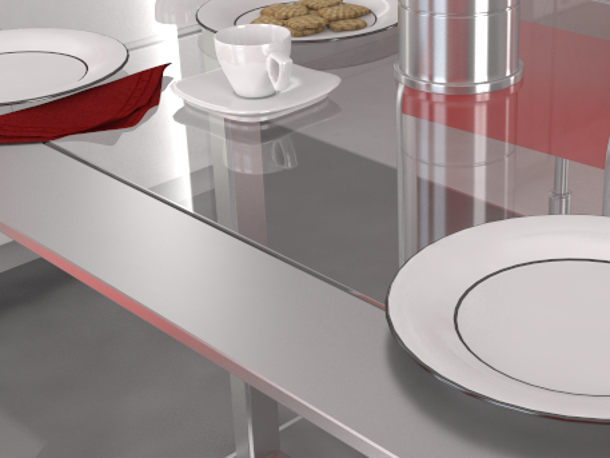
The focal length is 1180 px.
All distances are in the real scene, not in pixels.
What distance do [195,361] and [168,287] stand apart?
1.82m

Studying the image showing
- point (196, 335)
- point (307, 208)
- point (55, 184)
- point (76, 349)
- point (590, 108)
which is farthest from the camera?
point (76, 349)

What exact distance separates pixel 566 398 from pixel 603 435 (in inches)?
0.9

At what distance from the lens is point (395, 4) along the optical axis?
1174 millimetres

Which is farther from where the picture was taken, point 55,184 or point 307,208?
point 55,184

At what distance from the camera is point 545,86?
3.21 ft

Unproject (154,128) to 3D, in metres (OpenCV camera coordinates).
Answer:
(-0.12, -0.08, 0.93)

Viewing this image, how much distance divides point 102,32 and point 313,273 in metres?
0.56

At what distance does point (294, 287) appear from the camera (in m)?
0.69

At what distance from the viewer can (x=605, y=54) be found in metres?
1.05

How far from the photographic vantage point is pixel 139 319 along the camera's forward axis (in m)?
2.66

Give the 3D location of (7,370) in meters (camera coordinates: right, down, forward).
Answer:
(-0.61, 0.29, 2.50)

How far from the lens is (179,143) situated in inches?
35.3

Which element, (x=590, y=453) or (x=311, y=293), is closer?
(x=590, y=453)

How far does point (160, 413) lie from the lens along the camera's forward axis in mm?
2332

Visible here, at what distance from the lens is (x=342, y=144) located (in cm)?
88

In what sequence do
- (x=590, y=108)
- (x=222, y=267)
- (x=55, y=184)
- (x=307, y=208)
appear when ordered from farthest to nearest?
(x=590, y=108), (x=55, y=184), (x=307, y=208), (x=222, y=267)

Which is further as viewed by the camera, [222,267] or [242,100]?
[242,100]

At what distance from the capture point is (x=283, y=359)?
62cm

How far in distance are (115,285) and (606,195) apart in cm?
33

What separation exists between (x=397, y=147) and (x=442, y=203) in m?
0.10

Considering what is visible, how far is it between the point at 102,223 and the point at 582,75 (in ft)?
1.47

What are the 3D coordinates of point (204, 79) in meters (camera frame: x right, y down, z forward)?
(-0.08, -0.13, 0.99)
